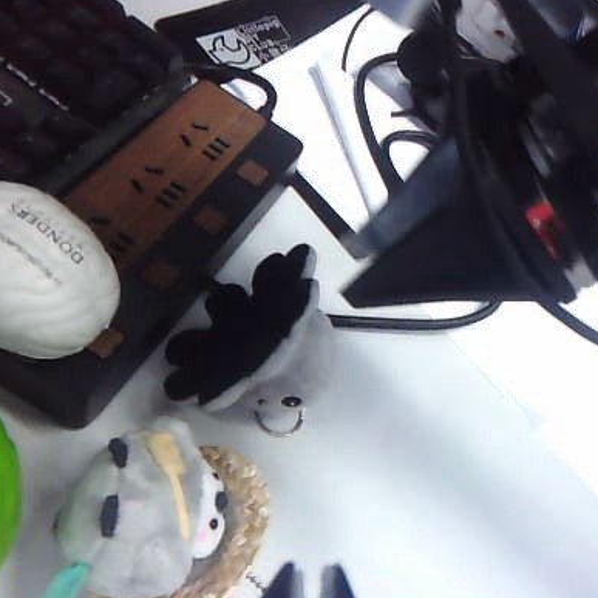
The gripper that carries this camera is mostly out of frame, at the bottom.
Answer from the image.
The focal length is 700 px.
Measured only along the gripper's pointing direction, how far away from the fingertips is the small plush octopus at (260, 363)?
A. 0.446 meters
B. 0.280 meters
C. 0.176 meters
C. 0.176 meters
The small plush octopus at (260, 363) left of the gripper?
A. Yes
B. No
A. Yes
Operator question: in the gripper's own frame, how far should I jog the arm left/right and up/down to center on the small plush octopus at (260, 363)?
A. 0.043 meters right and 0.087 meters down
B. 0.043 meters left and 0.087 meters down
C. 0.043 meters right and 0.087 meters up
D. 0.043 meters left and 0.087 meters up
B. 0.043 meters left and 0.087 meters down
